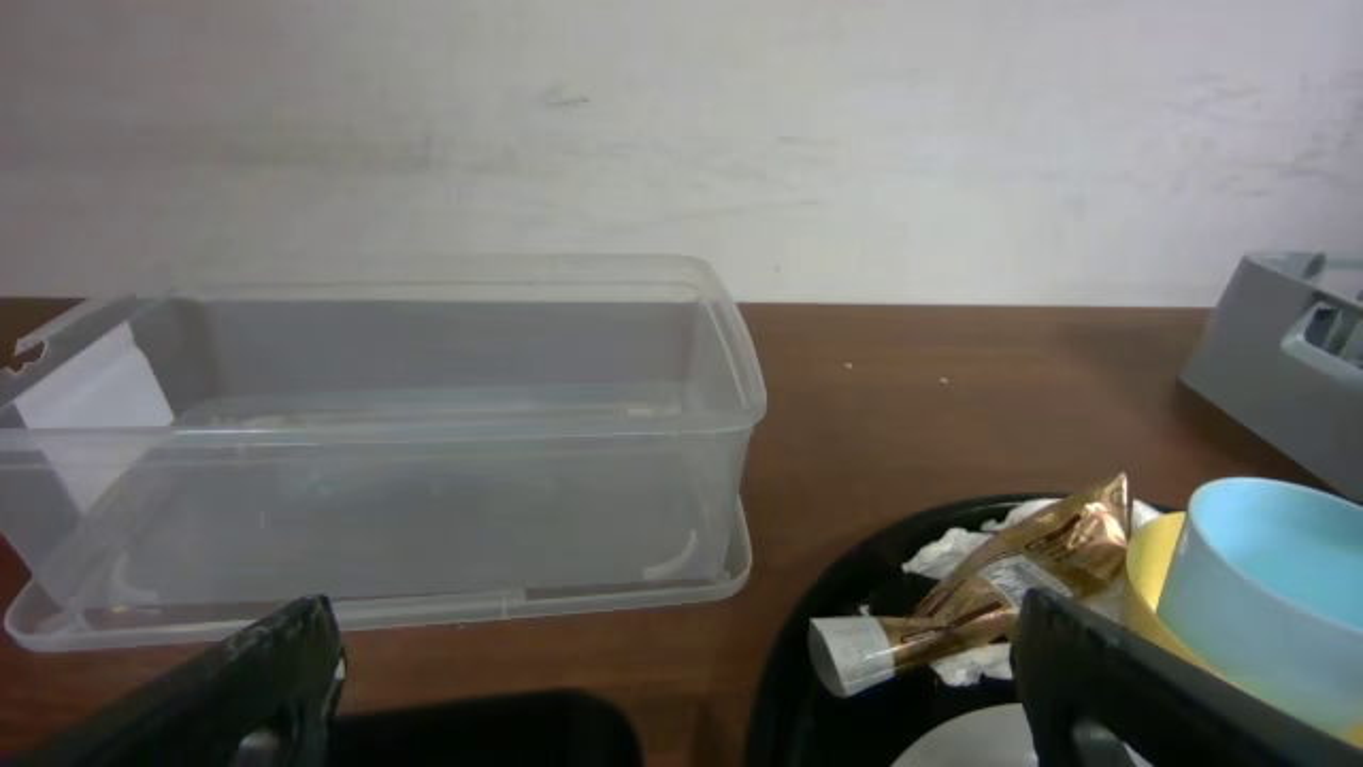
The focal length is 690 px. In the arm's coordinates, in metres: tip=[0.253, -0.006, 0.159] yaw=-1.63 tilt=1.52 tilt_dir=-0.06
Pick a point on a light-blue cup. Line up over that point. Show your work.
Light-blue cup: at (1261, 599)
Going straight down, the gripper lands: below the picture
Gap right in the picture ≈ 0.192 m
Gap up in the picture ≈ 0.094 m
Picture right, in the arm's axes = (cos(yaw), sin(yaw)) = (cos(-1.63), sin(-1.63)) = (-0.059, -0.998)
Picture up, in the arm's axes = (-sin(yaw), cos(yaw)) = (0.998, -0.059)
Move = gap right × picture right + gap up × picture up = 0.192 × (-0.059, -0.998) + 0.094 × (0.998, -0.059) = (0.082, -0.197) m
New position = tip + move = (0.253, -0.006) + (0.082, -0.197) = (0.335, -0.203) m
Distance to move = √(0.082² + (-0.197)²) = 0.213 m
Lined up already (within 0.02 m)? 0.213 ≥ 0.02, so no
